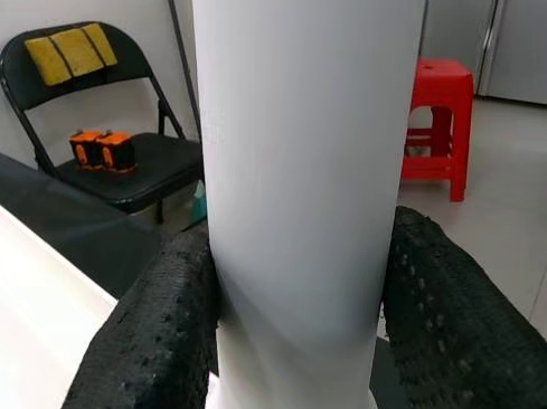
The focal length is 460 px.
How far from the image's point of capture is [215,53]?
69mm

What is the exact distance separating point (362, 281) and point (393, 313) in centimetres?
1.1

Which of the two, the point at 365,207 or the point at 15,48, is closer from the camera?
the point at 365,207

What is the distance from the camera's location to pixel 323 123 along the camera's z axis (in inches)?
2.58

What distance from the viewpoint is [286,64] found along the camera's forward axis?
0.063 meters

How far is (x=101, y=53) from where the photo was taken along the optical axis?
3.470ft

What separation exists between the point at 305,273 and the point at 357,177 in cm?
1.8

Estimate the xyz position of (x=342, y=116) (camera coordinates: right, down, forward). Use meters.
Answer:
(0.010, -0.013, 0.066)

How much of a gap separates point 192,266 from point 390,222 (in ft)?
0.117

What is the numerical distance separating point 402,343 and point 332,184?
0.032 meters

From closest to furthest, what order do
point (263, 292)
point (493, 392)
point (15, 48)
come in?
1. point (493, 392)
2. point (263, 292)
3. point (15, 48)

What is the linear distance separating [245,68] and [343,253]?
0.109 ft

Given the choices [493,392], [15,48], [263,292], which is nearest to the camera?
[493,392]

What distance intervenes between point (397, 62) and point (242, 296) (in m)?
0.047

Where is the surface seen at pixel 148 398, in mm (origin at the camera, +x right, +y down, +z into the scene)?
(-15, 24, 56)

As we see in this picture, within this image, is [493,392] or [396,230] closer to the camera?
[493,392]

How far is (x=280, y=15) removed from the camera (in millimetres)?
61

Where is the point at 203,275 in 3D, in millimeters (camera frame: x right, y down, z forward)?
(-12, 13, 81)

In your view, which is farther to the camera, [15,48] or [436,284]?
[15,48]

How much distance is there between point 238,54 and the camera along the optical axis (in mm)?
65

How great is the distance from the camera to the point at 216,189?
0.257 ft

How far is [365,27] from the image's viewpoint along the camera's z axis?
2.44 inches

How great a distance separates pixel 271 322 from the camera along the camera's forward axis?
0.082 metres
